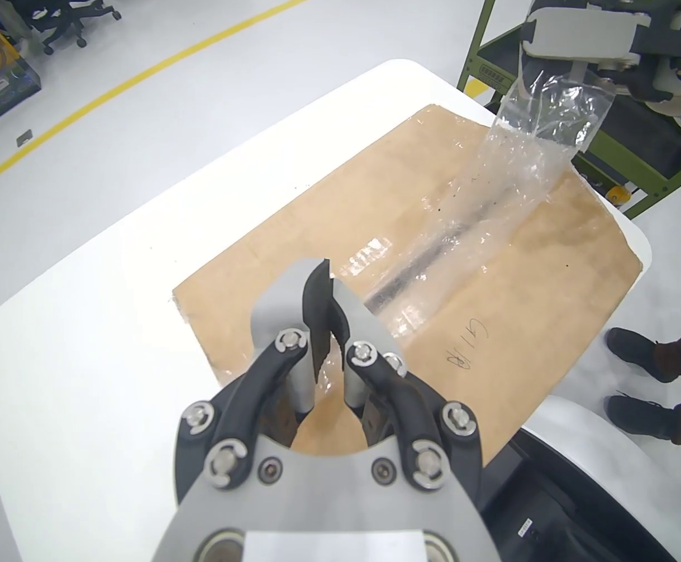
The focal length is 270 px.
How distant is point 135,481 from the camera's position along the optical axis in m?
0.30

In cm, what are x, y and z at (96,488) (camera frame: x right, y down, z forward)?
(-30.9, 26.4, 29.6)

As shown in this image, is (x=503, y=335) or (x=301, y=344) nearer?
(x=301, y=344)

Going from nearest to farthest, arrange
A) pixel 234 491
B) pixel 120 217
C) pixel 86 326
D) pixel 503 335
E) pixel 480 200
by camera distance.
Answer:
pixel 234 491 → pixel 503 335 → pixel 480 200 → pixel 86 326 → pixel 120 217

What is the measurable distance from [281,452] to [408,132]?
280mm

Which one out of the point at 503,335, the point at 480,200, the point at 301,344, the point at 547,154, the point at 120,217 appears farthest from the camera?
the point at 120,217

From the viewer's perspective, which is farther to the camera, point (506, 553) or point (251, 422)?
point (506, 553)

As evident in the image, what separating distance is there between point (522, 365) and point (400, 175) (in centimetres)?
17.6

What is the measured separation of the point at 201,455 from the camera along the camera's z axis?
6.4cm

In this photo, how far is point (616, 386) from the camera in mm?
866

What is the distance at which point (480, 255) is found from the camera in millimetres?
206

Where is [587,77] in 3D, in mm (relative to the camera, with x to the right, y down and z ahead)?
(130, -106, 130)

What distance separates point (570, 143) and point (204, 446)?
8.40 inches

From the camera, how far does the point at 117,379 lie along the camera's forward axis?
34.3 centimetres

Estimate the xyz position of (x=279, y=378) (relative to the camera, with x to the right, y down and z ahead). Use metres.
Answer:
(-0.018, 0.029, 0.078)

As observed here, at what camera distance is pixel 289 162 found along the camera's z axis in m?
0.46

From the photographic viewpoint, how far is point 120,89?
1512 mm

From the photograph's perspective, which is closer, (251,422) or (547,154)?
(251,422)

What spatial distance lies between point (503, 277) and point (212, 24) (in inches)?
100.92

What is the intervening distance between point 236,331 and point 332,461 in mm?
155

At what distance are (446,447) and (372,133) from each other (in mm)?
514

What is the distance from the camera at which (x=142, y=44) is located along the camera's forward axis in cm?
168.2

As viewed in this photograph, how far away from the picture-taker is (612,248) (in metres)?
0.21
